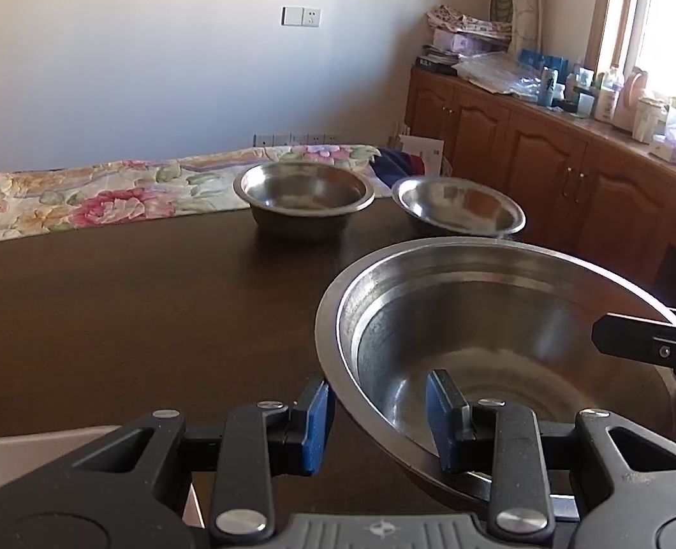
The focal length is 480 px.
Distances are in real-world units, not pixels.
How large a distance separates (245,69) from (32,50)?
97.9 cm

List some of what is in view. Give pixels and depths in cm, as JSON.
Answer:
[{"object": "big steel bowl", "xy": [508, 340], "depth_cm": 21.0}, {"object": "tabletop", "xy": [94, 308], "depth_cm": 32.3}]

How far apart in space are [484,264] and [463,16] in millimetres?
2068

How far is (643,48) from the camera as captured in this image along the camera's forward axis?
147.7 cm

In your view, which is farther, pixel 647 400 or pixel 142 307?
pixel 142 307

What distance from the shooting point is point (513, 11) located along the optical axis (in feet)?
5.977

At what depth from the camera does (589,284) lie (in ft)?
0.670

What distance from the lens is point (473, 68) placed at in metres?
1.764

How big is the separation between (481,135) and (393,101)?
0.634 m

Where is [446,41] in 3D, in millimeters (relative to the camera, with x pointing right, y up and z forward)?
(474, 1068, 1957)

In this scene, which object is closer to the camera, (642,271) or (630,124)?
(642,271)

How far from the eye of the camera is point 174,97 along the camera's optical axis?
189.9 cm

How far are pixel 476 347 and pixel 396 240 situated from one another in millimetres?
251

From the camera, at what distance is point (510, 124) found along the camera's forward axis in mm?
1612

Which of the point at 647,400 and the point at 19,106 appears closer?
the point at 647,400

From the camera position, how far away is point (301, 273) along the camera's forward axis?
39.0 cm

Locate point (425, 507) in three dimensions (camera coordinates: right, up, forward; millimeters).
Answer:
(40, -113, 209)

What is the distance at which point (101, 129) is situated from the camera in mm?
1838
